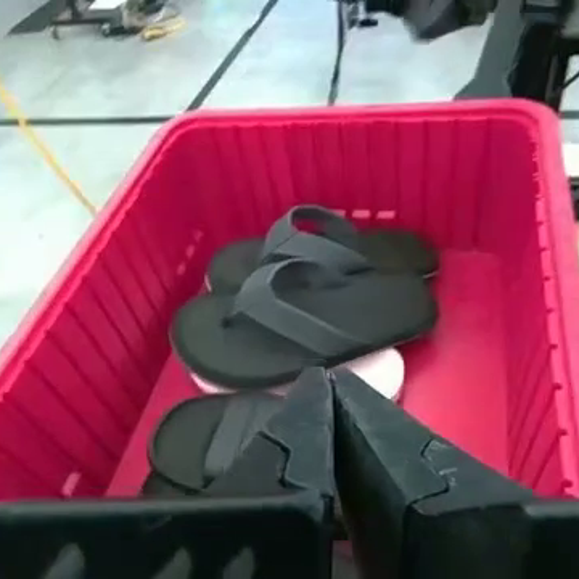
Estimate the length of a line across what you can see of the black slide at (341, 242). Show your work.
Physical span ≈ 25.1 cm
Endpoints: (218, 252), (417, 236)
Span in pixels = √((417 − 218)² + (252 − 236)²) = 200 px
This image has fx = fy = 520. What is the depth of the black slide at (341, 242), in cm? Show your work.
Distance = focal length × physical span ÷ span in pixels = 520 × 25.1 ÷ 200 = 65.3 cm
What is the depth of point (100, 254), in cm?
49.4
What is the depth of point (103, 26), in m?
4.79
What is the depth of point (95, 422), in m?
0.50
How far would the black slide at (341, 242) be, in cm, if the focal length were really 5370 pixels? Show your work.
Distance = focal length × physical span ÷ span in pixels = 5370 × 25.1 ÷ 200 = 673.9 cm
